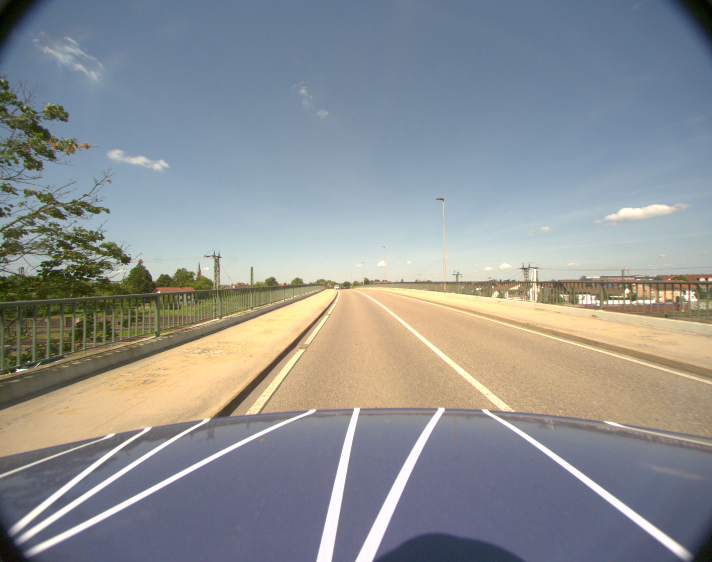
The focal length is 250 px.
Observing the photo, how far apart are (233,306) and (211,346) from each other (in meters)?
2.80

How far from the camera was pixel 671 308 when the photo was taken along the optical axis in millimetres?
6039

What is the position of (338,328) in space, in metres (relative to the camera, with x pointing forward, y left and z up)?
(8.91, 0.68, -1.60)

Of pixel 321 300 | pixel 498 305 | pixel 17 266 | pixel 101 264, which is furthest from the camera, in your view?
pixel 321 300

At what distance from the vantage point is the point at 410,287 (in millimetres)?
31959

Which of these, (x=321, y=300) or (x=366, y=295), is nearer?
(x=321, y=300)

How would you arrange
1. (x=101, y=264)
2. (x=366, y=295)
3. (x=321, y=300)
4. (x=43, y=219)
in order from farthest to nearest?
1. (x=366, y=295)
2. (x=321, y=300)
3. (x=101, y=264)
4. (x=43, y=219)

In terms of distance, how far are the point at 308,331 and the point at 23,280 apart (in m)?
6.38

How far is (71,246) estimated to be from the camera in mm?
5409

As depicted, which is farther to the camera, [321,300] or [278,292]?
[321,300]

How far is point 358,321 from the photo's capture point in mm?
10138

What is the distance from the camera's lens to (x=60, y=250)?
17.3 feet

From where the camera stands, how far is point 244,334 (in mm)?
7400

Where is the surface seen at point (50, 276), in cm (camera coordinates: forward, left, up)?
(650, 797, 19)

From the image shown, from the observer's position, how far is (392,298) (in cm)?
2225

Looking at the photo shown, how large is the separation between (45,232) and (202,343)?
4472 millimetres

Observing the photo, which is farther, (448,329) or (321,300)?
(321,300)

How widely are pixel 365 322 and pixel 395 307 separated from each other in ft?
17.9

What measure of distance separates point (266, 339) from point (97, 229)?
18.5ft

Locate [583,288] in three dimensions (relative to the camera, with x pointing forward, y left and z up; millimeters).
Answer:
(8412, -7621, -168)

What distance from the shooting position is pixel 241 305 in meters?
9.24

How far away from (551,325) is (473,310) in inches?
157

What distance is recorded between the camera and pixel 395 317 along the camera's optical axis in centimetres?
1103
